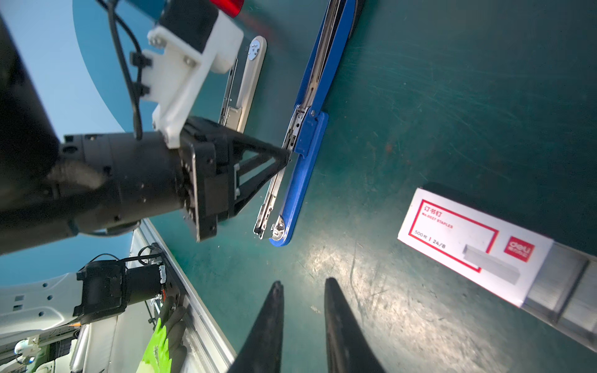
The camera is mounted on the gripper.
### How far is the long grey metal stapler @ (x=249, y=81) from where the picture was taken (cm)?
31.3 cm from the camera.

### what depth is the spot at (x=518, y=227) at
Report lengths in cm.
The depth is 11.8 cm.

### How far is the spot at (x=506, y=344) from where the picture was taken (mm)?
Estimated at 124 mm.

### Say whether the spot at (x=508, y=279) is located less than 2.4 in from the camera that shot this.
No

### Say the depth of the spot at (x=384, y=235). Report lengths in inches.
6.9 in or so.

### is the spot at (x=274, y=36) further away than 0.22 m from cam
Yes

